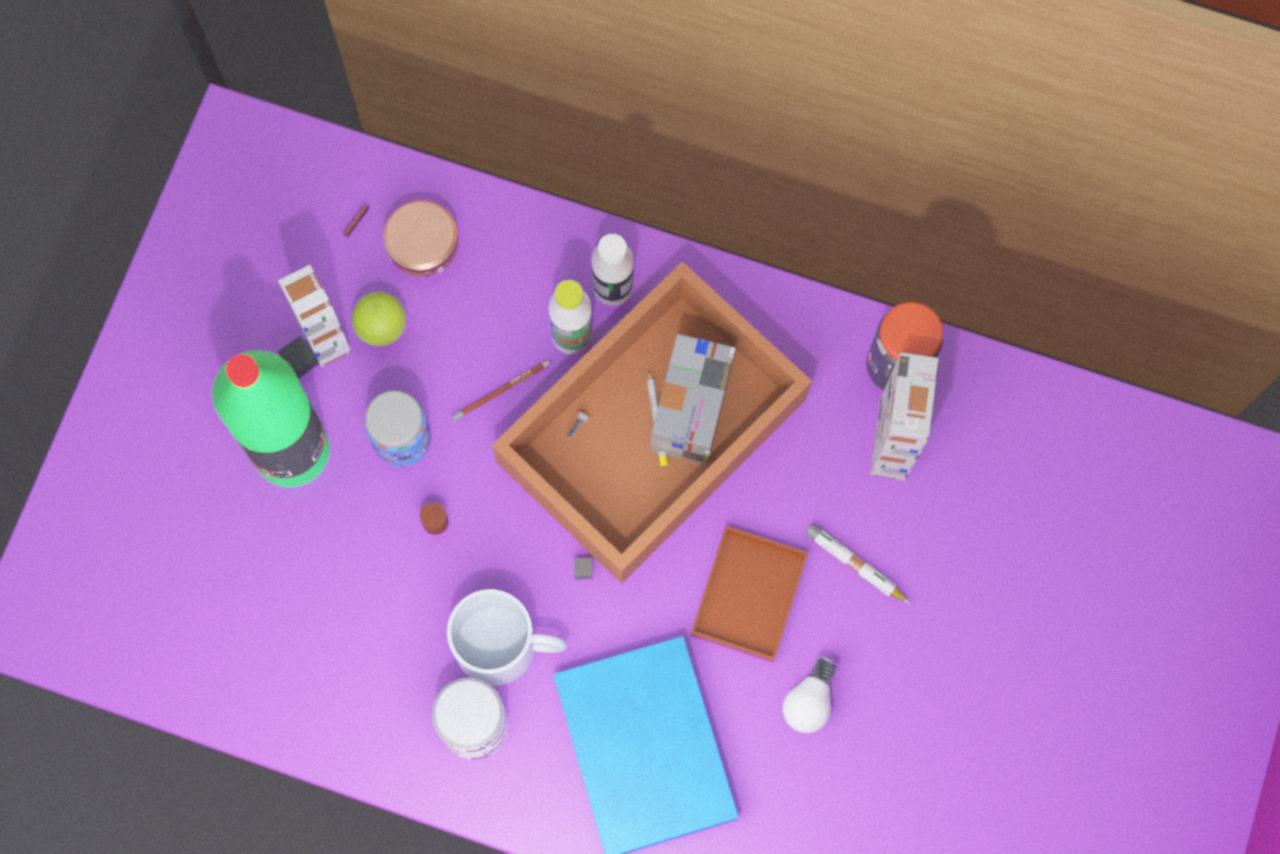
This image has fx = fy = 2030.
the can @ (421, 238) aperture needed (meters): 0.08
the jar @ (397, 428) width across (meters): 0.06
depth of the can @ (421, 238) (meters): 2.33
